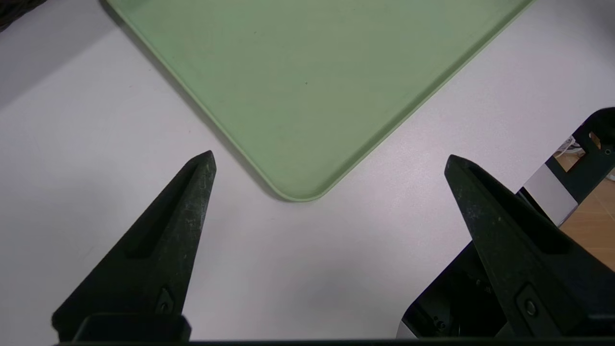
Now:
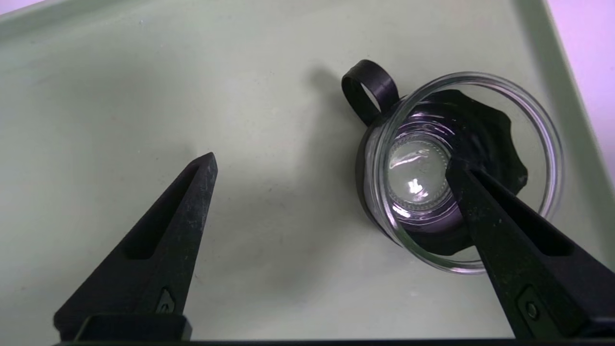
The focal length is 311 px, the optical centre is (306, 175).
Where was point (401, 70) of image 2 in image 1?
out of view
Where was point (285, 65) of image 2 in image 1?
out of view
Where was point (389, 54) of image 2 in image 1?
out of view
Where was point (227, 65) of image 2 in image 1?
out of view
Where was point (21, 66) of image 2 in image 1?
out of view
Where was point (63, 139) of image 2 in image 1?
out of view
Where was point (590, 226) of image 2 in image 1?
out of view
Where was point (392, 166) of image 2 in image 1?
out of view
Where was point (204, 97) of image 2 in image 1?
out of view
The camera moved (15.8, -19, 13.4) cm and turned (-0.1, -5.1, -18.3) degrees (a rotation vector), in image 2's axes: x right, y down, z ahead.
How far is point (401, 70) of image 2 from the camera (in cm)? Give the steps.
In image 1: out of view, so can't triangulate
Estimated depth: about 16.5 cm
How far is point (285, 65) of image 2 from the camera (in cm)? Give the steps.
In image 1: out of view, so can't triangulate
Estimated depth: about 16.0 cm
